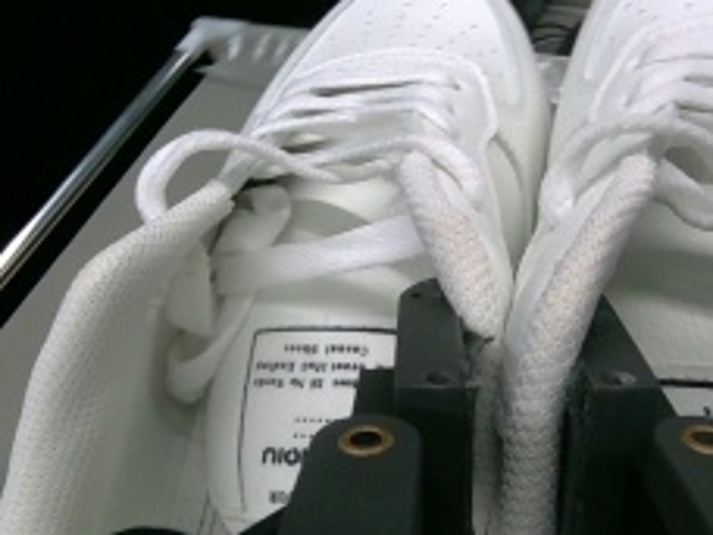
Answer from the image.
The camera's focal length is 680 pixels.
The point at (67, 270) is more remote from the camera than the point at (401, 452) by 262 mm.
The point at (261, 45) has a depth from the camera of 397 mm.
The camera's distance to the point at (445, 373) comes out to 82 mm.
